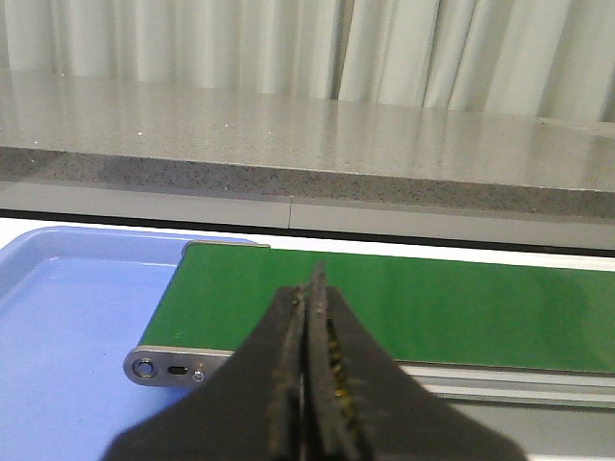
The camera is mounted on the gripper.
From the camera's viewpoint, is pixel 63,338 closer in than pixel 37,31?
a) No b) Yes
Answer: b
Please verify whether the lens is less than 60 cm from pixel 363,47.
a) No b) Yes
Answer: a
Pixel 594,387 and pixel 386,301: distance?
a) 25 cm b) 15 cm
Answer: b
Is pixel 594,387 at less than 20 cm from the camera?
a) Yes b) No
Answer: b
